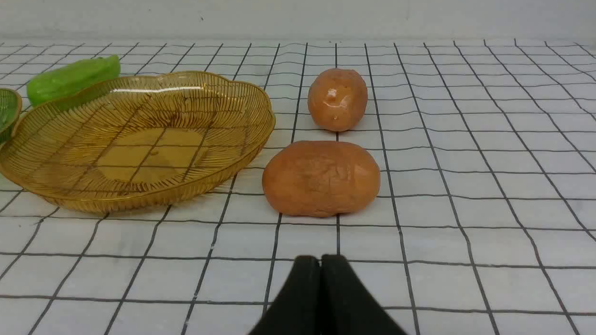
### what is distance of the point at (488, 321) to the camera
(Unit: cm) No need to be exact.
Maybe 28 centimeters.

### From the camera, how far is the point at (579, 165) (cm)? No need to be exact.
Close to 42 centimeters.

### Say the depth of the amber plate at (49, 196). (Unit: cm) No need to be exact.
34 centimeters from the camera.

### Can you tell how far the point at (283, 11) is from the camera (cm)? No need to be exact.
Roughly 71 centimeters.

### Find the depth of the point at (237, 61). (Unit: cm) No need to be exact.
Close to 66 centimeters.

